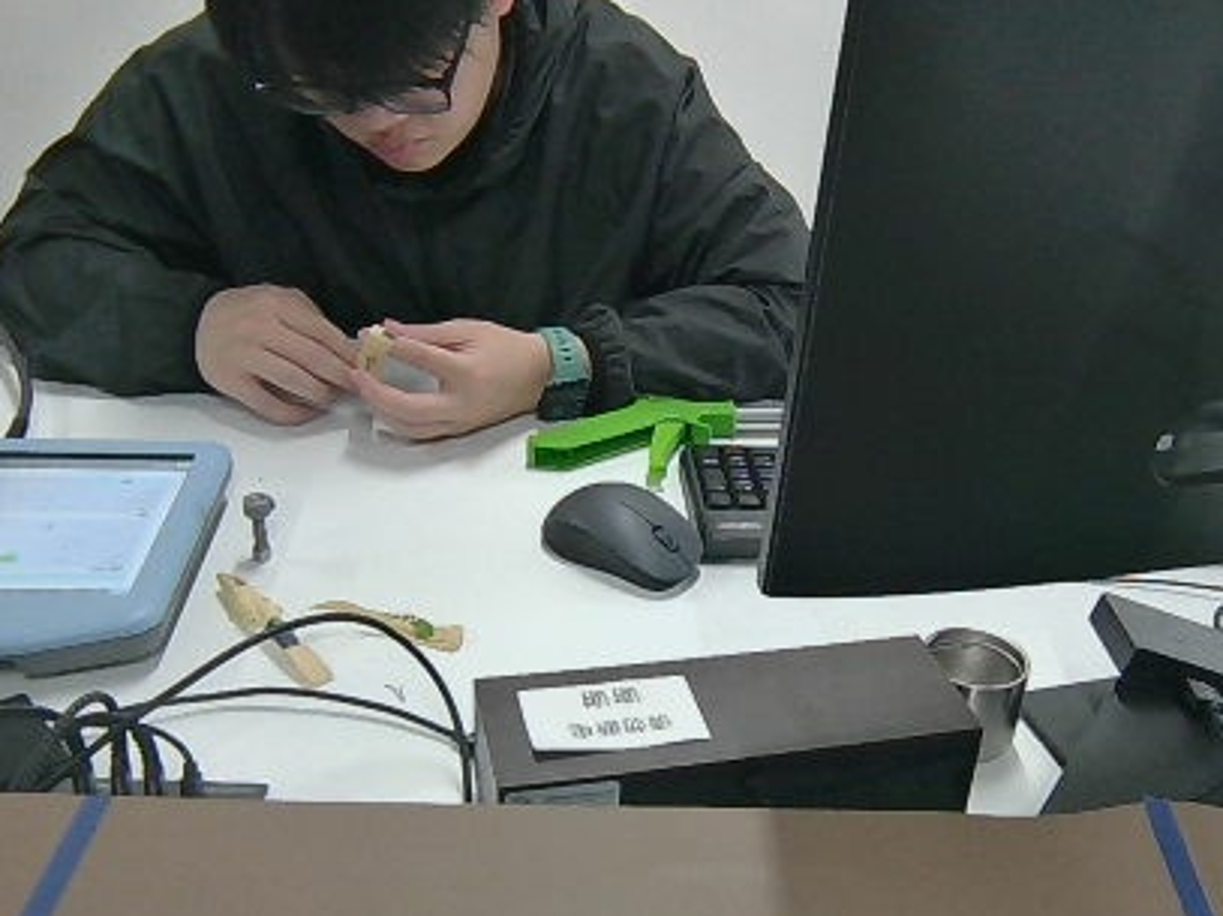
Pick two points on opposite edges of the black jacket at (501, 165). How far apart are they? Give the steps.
Actual size ≈ 57.4 cm
Edge pixels: (47, 152), (768, 174)
Size in pixels = √((768 - 47)² + (174 - 152)²) = 721 px
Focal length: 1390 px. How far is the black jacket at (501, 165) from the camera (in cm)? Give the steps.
Distance = focal length × actual size / size in pixels = 1390 × 57.4 / 721 = 110.7 cm
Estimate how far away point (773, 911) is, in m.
0.485
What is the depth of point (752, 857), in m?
0.507
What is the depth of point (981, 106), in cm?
49.2
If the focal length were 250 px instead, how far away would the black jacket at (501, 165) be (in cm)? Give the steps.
Distance = focal length × actual size / size in pixels = 250 × 57.4 / 721 = 19.9 cm
